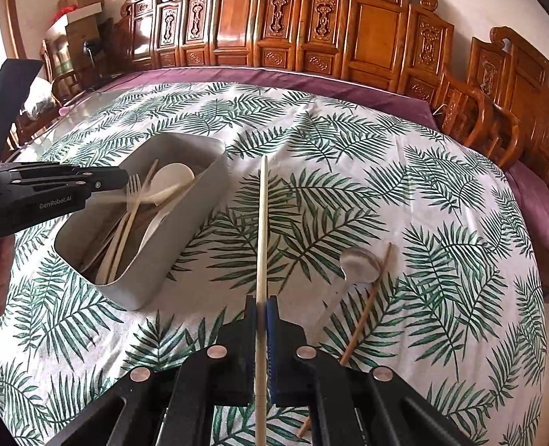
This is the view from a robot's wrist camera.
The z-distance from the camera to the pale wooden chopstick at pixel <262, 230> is 15.3 centimeters.
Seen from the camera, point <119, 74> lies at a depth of 126.3 centimeters.
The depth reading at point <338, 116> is 44.2 centimeters.
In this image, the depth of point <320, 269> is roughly 22.9 centimeters.
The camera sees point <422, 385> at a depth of 15.3 centimeters.
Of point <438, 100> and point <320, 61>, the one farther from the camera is point <320, 61>.
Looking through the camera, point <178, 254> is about 23.0 centimeters away.
